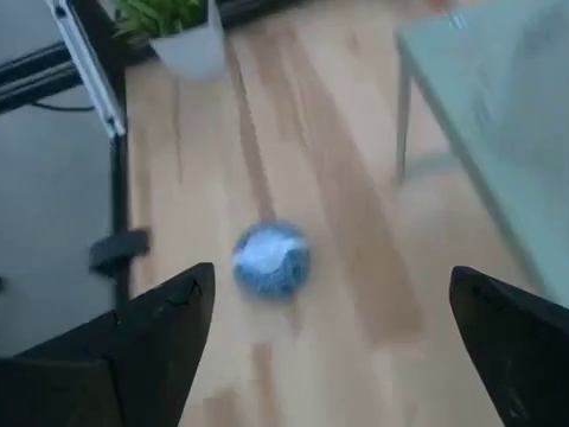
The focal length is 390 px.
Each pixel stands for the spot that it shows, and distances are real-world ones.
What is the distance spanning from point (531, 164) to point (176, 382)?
154 mm

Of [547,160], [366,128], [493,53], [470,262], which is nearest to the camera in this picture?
[547,160]

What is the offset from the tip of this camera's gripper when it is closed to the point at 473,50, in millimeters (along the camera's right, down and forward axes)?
(79, -99, 76)

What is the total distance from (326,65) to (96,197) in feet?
4.777

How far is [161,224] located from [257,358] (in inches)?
6.42

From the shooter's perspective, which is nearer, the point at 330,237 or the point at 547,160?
the point at 547,160

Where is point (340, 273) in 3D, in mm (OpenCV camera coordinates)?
(46, 49, 313)

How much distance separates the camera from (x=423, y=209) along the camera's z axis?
1.044ft

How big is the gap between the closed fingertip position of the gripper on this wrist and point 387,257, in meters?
0.213

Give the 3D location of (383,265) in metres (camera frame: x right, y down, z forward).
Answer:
(0.080, 0.042, 0.308)

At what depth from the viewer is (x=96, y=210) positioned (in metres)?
1.579

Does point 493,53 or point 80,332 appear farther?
point 493,53

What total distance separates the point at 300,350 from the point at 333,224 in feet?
0.353

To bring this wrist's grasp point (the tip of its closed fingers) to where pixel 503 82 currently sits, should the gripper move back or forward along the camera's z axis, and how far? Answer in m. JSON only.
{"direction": "forward", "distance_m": 0.064}

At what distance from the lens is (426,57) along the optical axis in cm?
19.0

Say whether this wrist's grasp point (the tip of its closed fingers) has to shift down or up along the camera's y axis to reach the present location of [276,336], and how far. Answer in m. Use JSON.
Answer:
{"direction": "down", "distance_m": 0.078}

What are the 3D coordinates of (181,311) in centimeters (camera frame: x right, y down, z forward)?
(-2.2, 2.1, 8.2)

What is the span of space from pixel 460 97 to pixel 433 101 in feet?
0.042

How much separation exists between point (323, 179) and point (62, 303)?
1409mm

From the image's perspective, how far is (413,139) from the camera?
350 millimetres

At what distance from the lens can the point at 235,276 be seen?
1.102 feet

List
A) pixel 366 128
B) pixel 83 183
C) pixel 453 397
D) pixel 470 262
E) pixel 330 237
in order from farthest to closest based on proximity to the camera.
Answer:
pixel 83 183
pixel 366 128
pixel 330 237
pixel 470 262
pixel 453 397

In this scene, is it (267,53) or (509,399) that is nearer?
(509,399)

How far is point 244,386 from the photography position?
29.5 centimetres

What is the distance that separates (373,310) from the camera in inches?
11.57

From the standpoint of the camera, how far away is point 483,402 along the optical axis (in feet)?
0.822

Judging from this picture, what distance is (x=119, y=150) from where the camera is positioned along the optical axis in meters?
0.441
